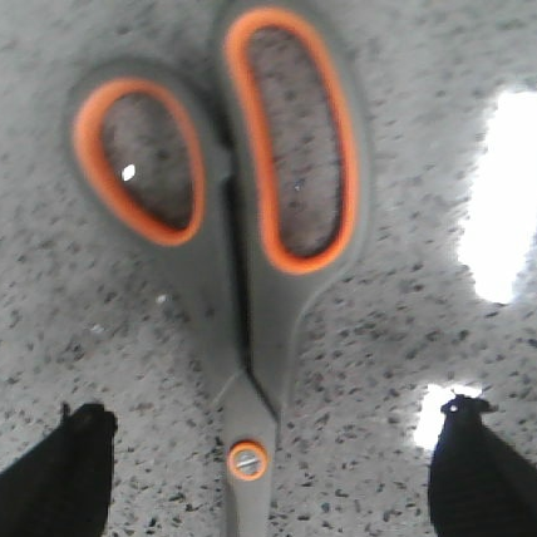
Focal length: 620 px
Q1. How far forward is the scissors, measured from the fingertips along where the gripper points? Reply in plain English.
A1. Still 5.4 cm.

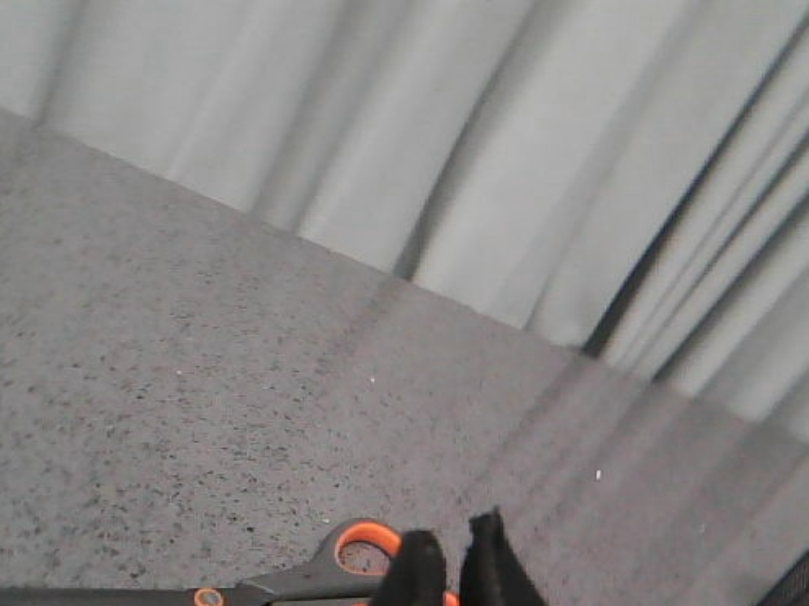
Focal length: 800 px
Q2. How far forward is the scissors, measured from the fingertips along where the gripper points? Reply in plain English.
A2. Still 16.4 cm.

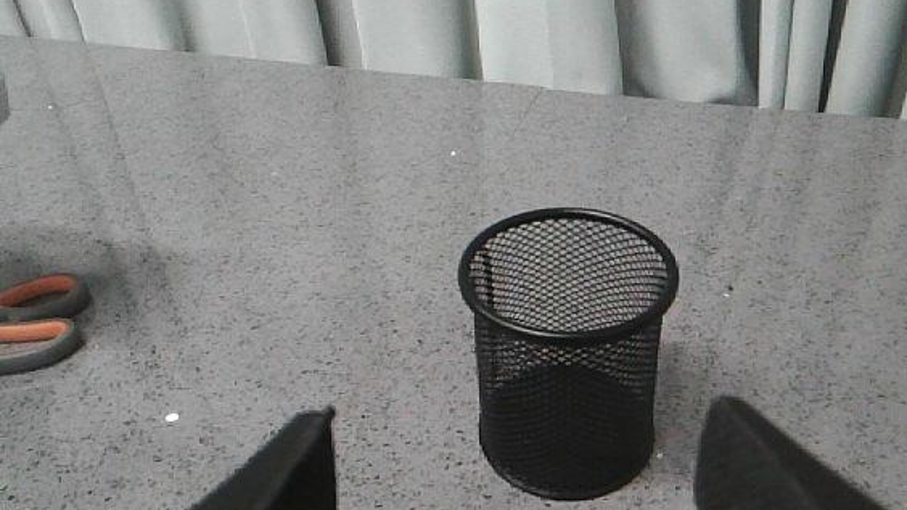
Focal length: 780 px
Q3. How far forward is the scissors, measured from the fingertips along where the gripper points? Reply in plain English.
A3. Still 28.9 cm.

